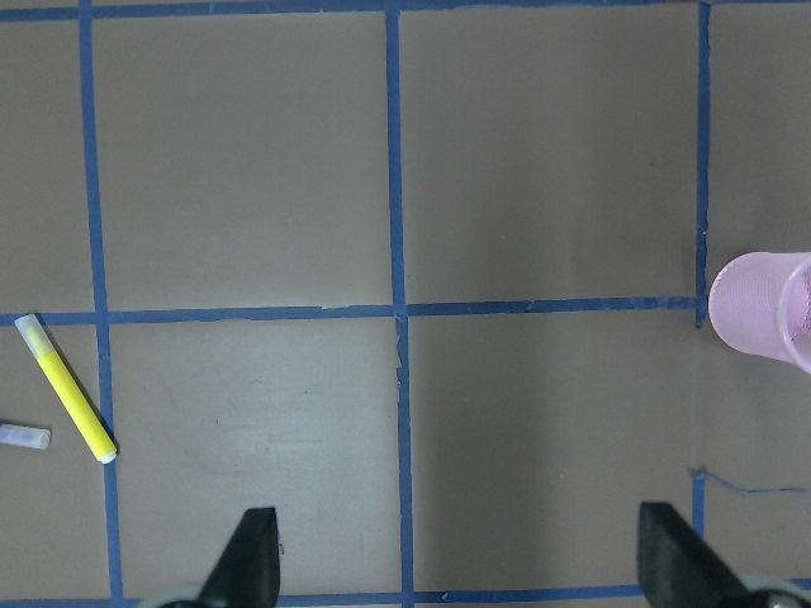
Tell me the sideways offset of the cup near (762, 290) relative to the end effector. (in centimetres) About 22.9 cm right.
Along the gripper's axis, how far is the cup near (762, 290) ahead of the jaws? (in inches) 9.6 in from the fingertips.
